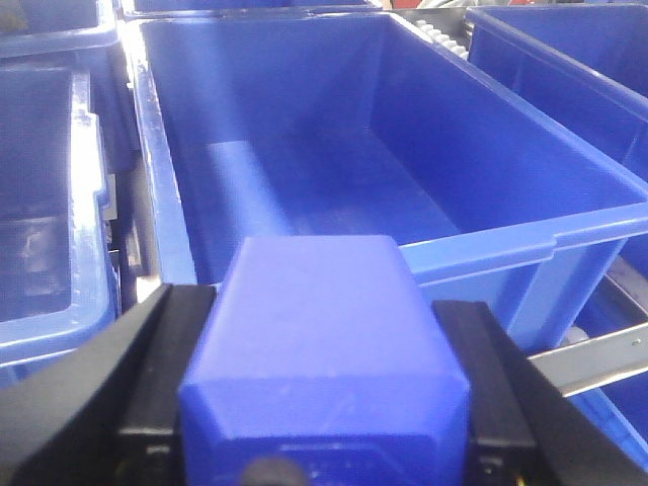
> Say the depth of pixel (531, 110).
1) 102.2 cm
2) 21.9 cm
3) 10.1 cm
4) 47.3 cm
4) 47.3 cm
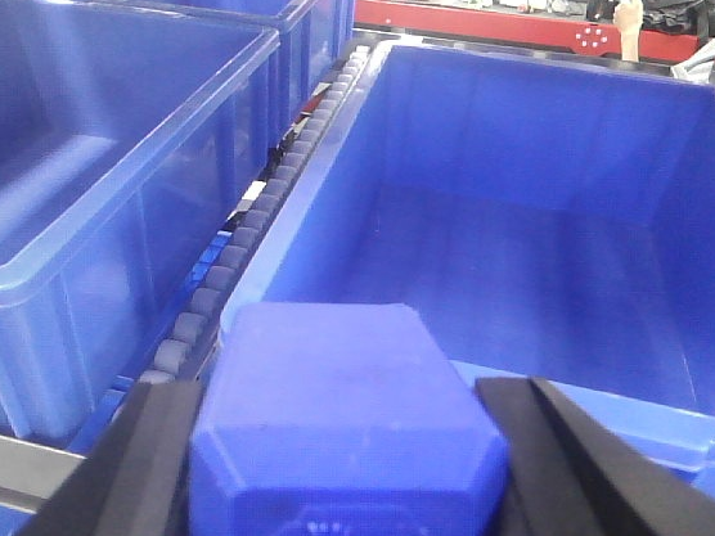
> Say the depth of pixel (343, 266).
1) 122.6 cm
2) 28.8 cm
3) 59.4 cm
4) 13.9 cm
3) 59.4 cm
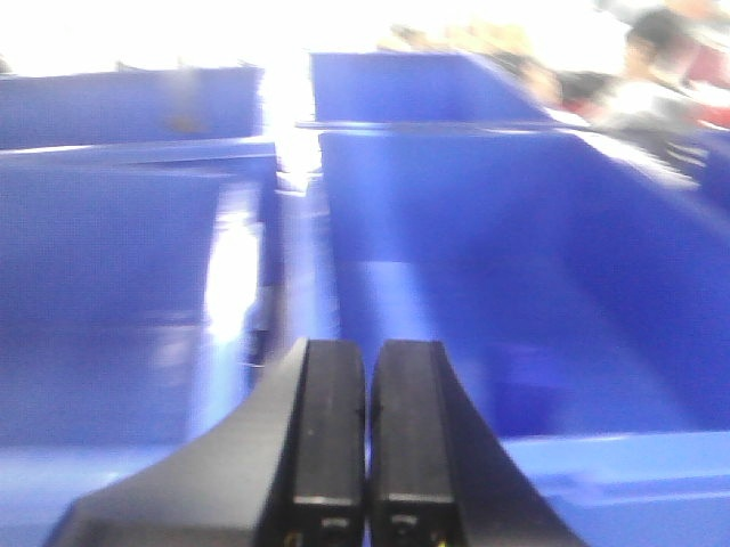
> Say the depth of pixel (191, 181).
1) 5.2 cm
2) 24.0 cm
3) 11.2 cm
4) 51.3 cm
4) 51.3 cm
